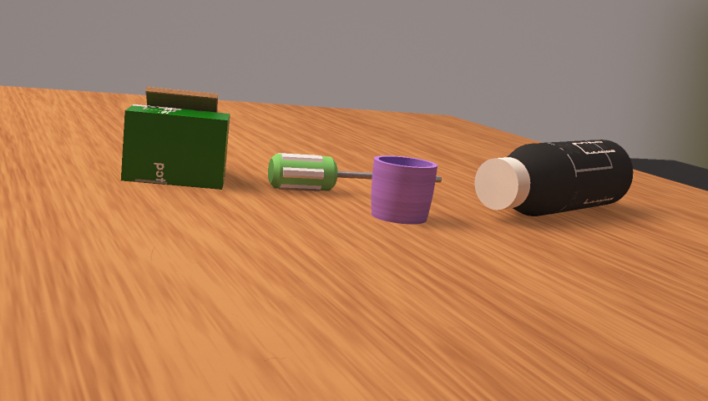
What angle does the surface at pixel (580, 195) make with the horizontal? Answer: 71°
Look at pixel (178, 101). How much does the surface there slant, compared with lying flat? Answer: 41°
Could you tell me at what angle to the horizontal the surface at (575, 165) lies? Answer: 58°
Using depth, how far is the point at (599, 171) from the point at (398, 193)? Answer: 15.2 cm
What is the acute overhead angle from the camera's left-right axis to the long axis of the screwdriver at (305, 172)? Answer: 18°
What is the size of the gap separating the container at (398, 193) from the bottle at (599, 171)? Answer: 3.3 cm
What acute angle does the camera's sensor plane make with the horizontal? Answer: 79°
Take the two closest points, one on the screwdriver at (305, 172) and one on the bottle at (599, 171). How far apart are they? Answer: 3.9 cm
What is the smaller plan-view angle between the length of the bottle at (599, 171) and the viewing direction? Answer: 41°
